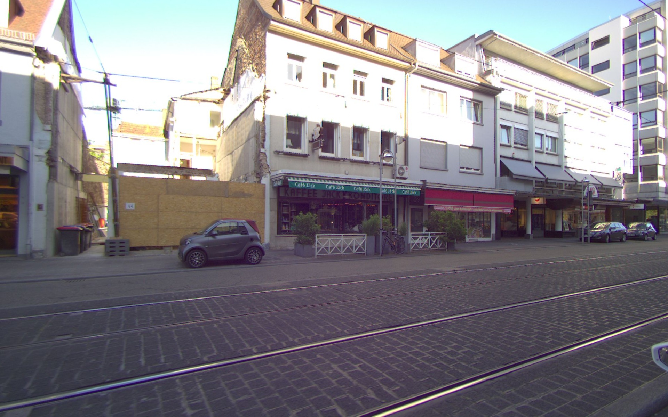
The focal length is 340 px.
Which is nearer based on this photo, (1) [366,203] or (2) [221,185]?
(2) [221,185]

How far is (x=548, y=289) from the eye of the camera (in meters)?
6.82

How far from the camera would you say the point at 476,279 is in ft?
25.9

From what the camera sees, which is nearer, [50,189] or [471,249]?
[50,189]

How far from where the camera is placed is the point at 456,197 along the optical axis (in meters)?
21.0

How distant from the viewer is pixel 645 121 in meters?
42.1

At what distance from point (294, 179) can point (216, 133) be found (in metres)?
13.7

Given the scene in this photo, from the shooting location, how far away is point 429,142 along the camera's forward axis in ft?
72.8

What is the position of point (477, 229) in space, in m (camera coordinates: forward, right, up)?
(24.16, 9.96, -1.27)

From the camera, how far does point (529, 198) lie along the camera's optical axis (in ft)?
89.0

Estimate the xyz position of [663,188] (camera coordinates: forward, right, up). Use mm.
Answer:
(42120, 40283, 2610)

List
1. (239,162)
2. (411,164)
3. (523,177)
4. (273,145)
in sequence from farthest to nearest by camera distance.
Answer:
(523,177) > (411,164) > (239,162) > (273,145)

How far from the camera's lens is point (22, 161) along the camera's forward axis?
39.2 feet

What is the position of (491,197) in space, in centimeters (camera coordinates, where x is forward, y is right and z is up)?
(2273, 1029, 85)

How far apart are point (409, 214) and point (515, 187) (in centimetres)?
1023

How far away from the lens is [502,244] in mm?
19476

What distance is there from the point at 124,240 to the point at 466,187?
60.2ft

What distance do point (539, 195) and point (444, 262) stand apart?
19.2m

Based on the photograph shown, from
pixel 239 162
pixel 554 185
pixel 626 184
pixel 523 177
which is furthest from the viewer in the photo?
pixel 626 184

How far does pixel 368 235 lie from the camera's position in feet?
49.2

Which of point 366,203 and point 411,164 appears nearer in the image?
point 411,164

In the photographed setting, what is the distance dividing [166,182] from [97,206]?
587 inches

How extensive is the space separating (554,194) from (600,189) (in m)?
10.9
